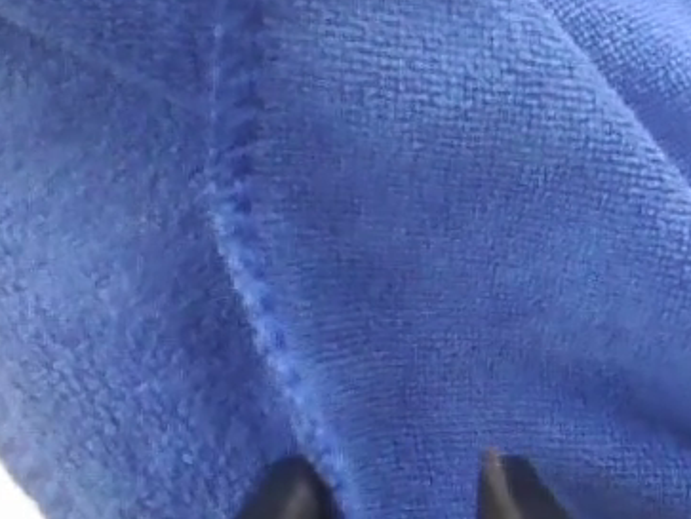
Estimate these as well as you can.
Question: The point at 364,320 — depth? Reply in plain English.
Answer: Maybe 130 mm.

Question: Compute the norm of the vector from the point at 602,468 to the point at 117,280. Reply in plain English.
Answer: The distance is about 74 mm.

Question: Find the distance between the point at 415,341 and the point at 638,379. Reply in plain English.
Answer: About 34 mm.

